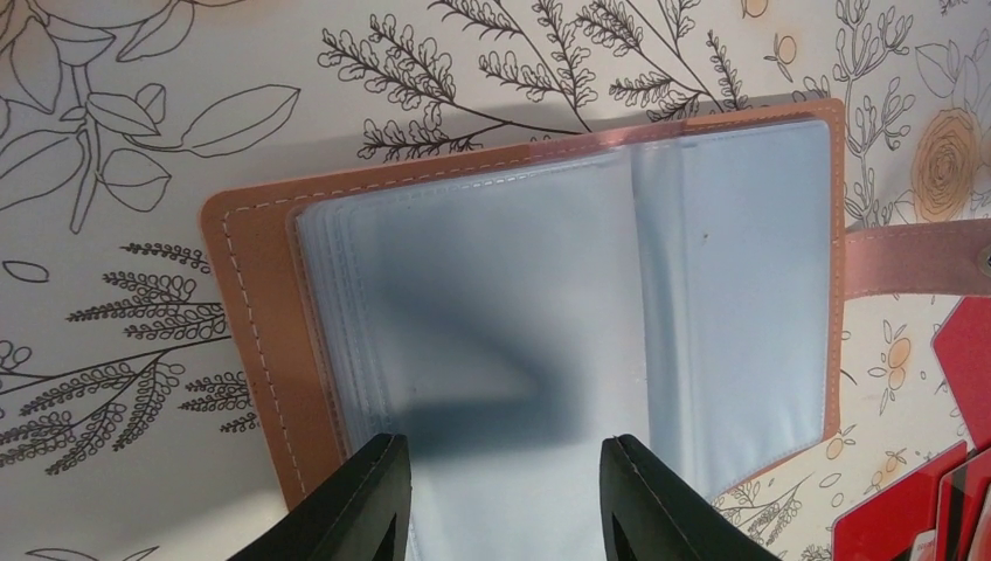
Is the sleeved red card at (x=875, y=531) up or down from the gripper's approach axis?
Down.

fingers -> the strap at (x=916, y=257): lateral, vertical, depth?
11.8 cm right, 1.6 cm up and 6.3 cm forward.

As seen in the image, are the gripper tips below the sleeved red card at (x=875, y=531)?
No.

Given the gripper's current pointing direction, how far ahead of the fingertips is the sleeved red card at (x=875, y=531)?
6.7 cm.

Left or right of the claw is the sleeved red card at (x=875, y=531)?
Right.

